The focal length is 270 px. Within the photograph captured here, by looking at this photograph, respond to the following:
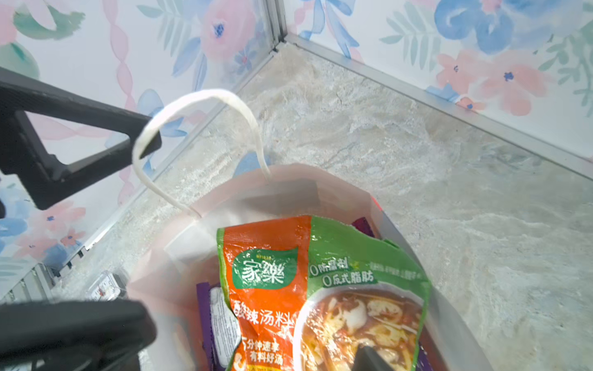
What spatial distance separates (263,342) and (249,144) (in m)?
0.407

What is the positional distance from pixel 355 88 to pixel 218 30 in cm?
30.0

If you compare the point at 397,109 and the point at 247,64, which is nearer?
the point at 397,109

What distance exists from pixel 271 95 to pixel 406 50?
248 millimetres

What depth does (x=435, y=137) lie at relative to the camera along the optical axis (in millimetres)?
497

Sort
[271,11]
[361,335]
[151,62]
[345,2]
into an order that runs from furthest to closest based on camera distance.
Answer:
[271,11], [345,2], [151,62], [361,335]

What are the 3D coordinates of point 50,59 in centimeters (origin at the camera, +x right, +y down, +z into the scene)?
(-35.7, -17.4, 35.5)

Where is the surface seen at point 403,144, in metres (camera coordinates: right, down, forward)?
(0.170, -0.061, 0.499)

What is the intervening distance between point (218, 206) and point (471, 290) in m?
0.357

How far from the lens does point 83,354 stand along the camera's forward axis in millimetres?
56

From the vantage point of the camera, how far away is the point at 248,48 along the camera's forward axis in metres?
0.659

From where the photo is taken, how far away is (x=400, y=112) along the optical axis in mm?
527

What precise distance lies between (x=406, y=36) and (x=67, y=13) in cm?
52.3

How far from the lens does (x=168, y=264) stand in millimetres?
206

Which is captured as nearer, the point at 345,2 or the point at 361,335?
the point at 361,335

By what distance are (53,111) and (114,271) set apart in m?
0.455

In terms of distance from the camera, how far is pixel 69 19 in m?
0.356

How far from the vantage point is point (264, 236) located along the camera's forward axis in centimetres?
18.2

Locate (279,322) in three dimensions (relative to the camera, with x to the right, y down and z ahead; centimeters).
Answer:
(-1.3, 8.6, 18.0)

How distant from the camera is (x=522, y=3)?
39.8cm

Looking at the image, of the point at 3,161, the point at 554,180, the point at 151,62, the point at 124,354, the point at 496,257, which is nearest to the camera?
the point at 124,354

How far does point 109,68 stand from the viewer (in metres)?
0.428

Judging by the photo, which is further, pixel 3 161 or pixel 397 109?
pixel 397 109
